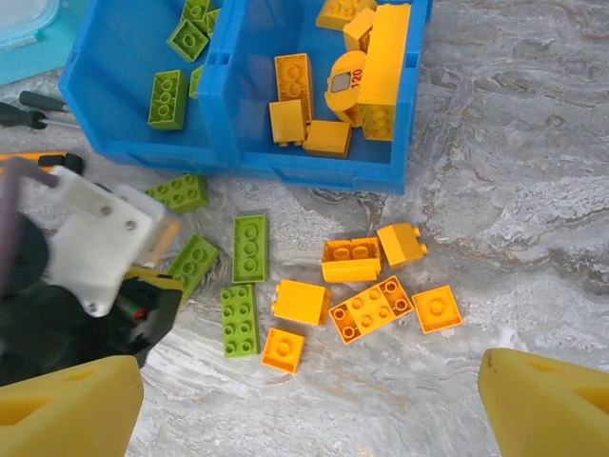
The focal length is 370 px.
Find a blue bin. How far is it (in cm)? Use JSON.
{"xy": [119, 51], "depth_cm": 36.7}
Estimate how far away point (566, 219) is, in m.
0.304
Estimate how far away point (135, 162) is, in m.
0.382
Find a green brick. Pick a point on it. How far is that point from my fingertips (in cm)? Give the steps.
Where the fingertips would meet: at (310, 369), depth ≈ 9.3 cm
Green brick: at (238, 302), depth ≈ 34.4 cm
Ahead = object depth - fingertip depth = 34.4 - 9.3 = 25.1 cm
Right of the fingertips ≈ -6.4 cm
Down from the fingertips ≈ 3.3 cm
Straight-line distance = sqrt(ahead^2 + right^2 + down^2) = sqrt(25.1^2 + (-6.4)^2 + 3.3^2) = 26.1 cm
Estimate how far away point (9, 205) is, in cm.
15.5
